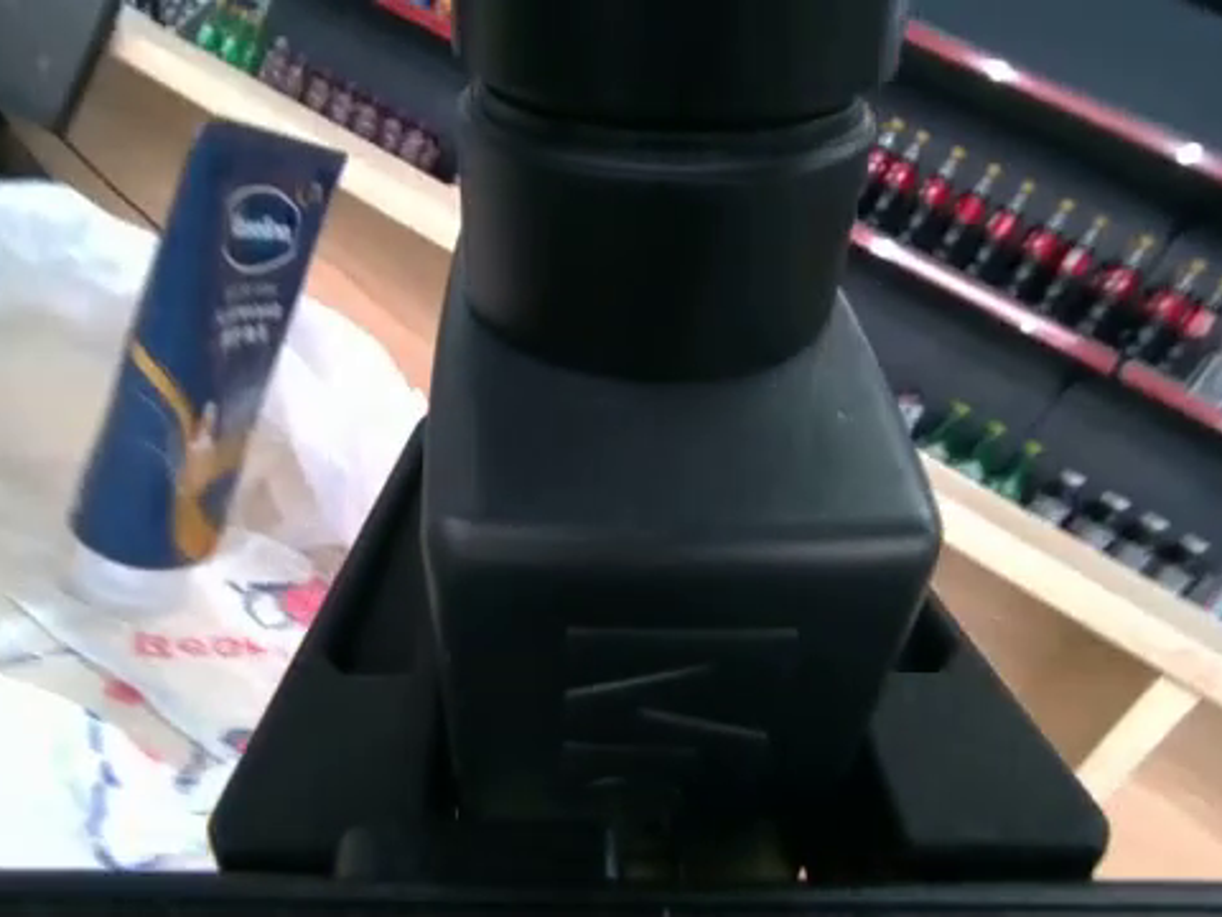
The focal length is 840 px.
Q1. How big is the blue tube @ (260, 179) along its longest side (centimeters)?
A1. About 17.8cm

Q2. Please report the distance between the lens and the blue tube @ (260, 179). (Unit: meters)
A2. About 0.276m

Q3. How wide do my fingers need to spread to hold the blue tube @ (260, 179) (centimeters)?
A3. About 5.2cm

